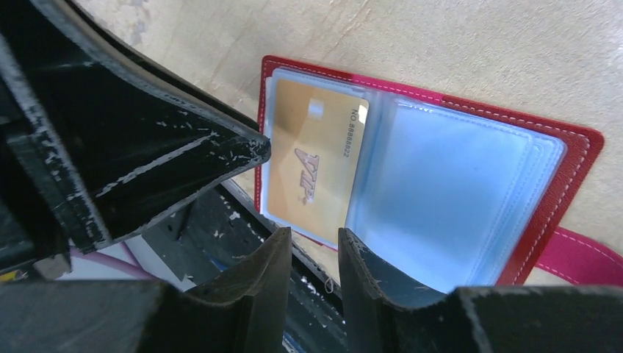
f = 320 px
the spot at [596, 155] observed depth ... 0.116 m.
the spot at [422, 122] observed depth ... 0.138 m.
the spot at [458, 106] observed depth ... 0.134 m.
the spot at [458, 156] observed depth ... 0.134 m.
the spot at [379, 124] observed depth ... 0.149 m.
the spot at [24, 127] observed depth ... 0.084 m.
